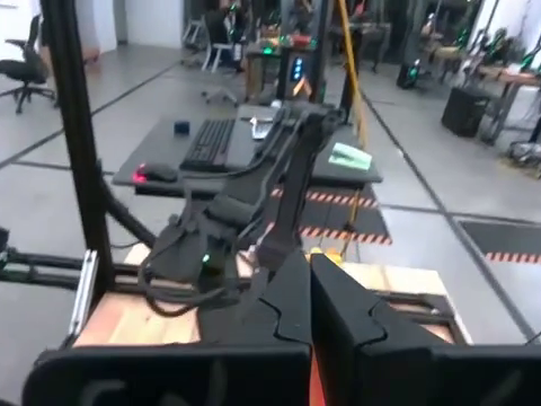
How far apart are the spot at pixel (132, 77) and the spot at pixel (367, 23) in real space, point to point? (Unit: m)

3.725

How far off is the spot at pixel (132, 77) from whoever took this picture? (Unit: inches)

206.5

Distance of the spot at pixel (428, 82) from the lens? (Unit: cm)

645.8

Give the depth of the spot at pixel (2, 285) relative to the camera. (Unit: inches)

71.6

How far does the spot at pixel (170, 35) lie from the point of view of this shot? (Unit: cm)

633.0

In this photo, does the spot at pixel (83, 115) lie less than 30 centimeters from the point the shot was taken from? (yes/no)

no

